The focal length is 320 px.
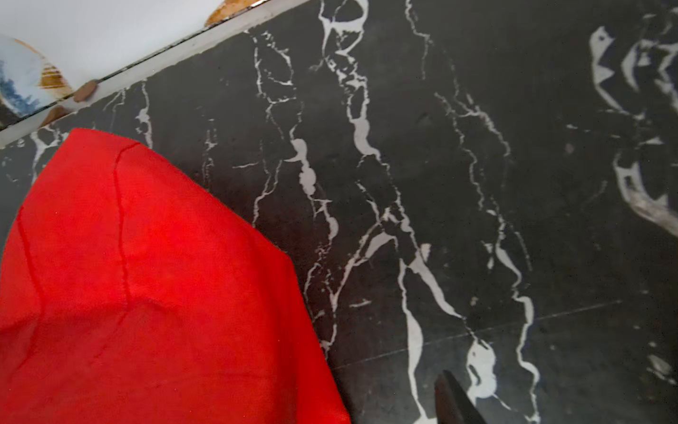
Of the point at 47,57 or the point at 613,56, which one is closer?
the point at 613,56

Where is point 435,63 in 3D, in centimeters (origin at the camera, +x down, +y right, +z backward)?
(-6.7, 4.7, -14.8)

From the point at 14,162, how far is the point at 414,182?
0.279 m

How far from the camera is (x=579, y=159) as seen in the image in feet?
0.405

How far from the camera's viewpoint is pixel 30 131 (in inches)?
9.97

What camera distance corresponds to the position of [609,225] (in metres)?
0.118

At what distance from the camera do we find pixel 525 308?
125mm

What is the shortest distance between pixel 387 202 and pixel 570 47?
0.332 ft

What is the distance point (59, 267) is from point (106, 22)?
0.496 feet

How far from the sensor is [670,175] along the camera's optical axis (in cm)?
11.2

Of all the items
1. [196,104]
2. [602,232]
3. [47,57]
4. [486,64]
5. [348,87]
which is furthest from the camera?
[47,57]

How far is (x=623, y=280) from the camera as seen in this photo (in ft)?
0.376

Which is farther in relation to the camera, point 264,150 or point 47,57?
point 47,57

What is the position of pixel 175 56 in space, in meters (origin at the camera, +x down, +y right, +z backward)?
(-0.091, -0.101, -0.208)

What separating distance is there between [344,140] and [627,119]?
0.121m

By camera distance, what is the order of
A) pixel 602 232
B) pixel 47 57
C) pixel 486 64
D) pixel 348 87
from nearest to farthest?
1. pixel 602 232
2. pixel 486 64
3. pixel 348 87
4. pixel 47 57

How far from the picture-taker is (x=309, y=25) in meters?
0.174

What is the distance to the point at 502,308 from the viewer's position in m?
0.128

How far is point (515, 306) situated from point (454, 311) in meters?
0.024

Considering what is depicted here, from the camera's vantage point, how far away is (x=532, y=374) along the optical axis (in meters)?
0.122

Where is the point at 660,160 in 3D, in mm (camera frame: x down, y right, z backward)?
(-19, 126, -113)

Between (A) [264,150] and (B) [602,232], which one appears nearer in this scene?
(B) [602,232]

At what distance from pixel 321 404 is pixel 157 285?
0.259 ft
